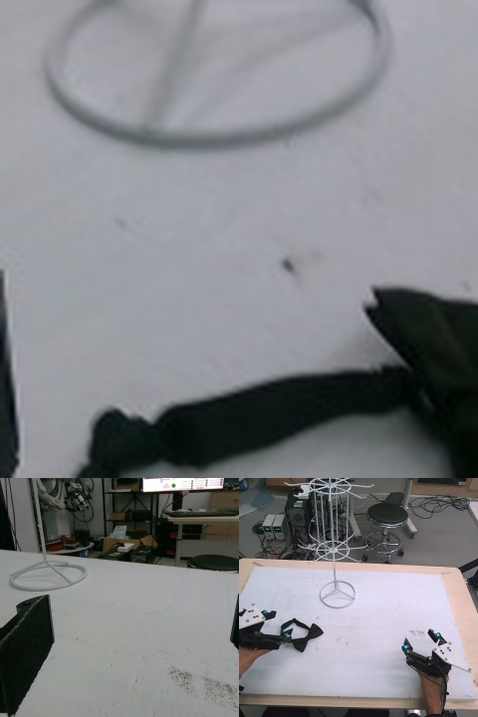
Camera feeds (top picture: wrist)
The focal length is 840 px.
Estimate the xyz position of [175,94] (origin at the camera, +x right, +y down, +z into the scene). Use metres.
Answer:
(-0.024, -0.055, 0.324)

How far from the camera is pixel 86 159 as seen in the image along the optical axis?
0.983 feet

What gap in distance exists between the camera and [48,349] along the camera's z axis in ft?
0.78

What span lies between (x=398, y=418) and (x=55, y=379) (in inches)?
3.68

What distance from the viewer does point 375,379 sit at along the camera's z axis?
212 millimetres

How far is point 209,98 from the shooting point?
0.32 m

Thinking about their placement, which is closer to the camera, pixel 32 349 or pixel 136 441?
pixel 136 441

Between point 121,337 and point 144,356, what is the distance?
0.033 ft

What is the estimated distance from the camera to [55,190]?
0.29 m

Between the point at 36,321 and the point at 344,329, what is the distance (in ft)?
0.30

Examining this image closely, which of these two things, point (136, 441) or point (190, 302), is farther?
point (190, 302)

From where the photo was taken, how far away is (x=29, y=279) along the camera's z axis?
259 millimetres

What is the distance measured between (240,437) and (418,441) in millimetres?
45

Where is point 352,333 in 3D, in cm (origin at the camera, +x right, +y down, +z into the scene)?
(3.2, 2.7, 23.4)

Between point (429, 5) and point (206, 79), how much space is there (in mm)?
103

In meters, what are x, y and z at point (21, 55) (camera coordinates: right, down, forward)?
(-0.090, -0.075, 0.352)

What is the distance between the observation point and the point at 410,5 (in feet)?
1.17

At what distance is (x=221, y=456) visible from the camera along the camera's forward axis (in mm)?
206

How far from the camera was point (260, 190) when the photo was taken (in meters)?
0.28

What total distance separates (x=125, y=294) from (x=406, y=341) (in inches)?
3.52
